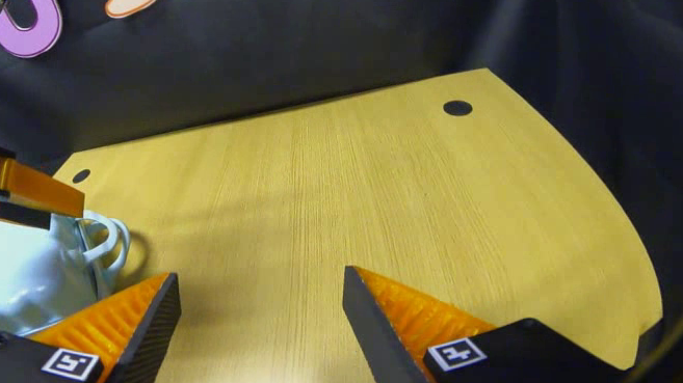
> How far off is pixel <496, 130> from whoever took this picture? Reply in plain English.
As far as I can tell, pixel <496, 130> is 0.534 metres from the camera.
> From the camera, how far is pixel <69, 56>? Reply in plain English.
The camera is separated from pixel <69, 56> by 0.502 metres.
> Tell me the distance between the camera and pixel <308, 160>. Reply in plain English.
From where the picture was taken, pixel <308, 160> is about 0.565 metres away.
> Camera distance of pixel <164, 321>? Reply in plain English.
The depth of pixel <164, 321> is 0.121 metres.
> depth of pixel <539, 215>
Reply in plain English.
Pixel <539, 215> appears at a camera distance of 0.392 metres.
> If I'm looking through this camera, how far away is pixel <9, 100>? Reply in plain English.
From the viewpoint of this photo, pixel <9, 100> is 0.532 metres away.
